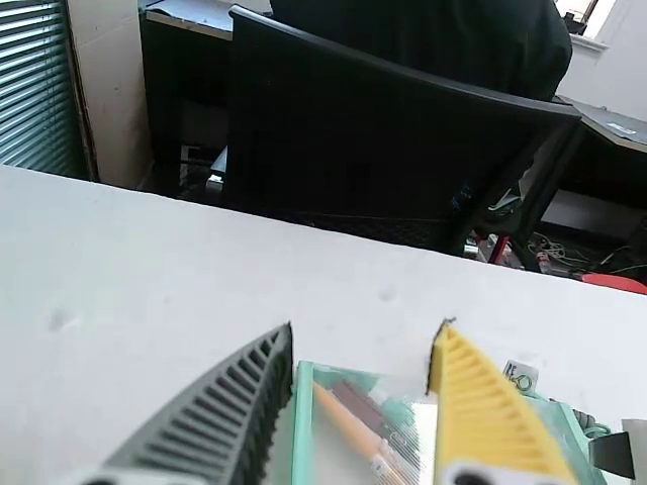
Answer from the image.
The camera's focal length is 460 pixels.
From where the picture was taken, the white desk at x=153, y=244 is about 41.6 cm away.
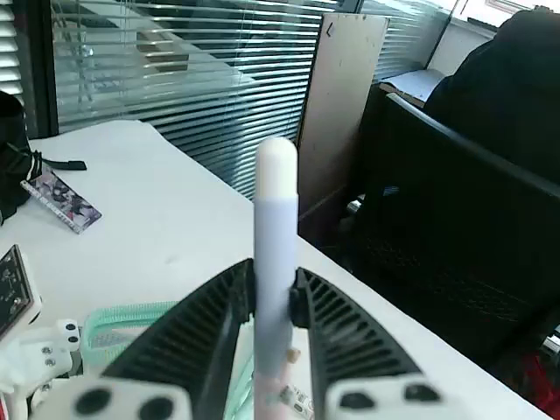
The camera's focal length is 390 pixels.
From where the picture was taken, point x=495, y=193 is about 64.3 cm away.
